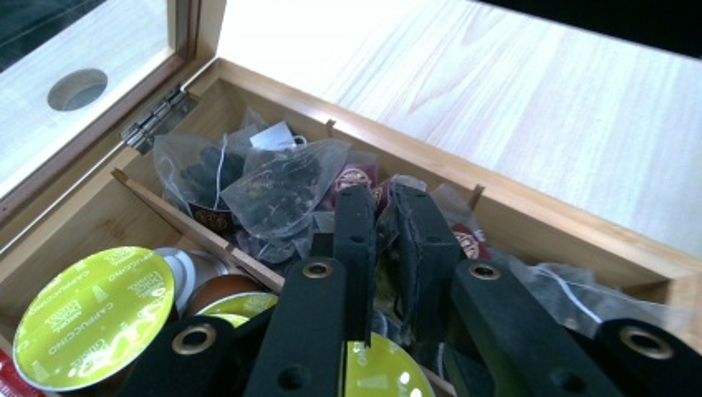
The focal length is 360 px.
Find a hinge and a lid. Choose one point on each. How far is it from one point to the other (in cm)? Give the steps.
Hinge: pixel (156, 123), depth ≈ 17.1 cm
Lid: pixel (96, 315), depth ≈ 12.7 cm
Gap across the image ≈ 7.8 cm
Depth gap = 17.1 − 12.7 = 4.4 cm
Distance = √(gap across the image² + depth gap²) = √(7.8² + 4.4²) = 9.0 cm
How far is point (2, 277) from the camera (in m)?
0.136
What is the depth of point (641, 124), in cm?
24.1
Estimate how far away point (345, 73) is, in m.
0.286
